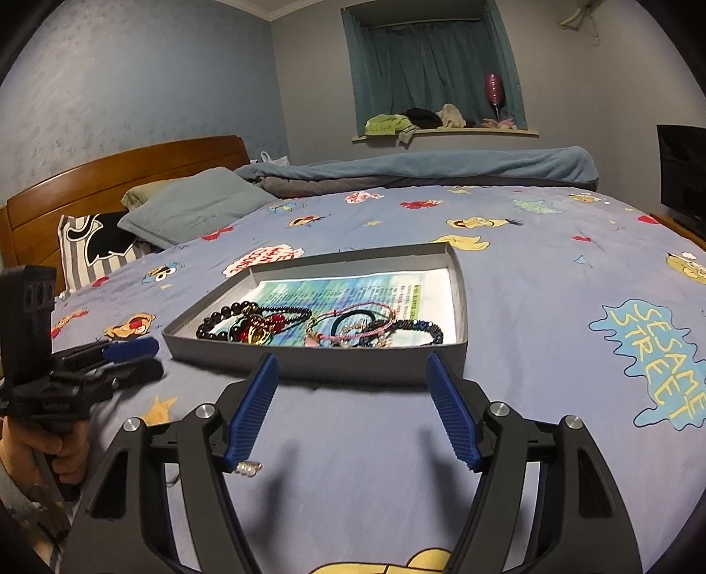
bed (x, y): (552, 274)
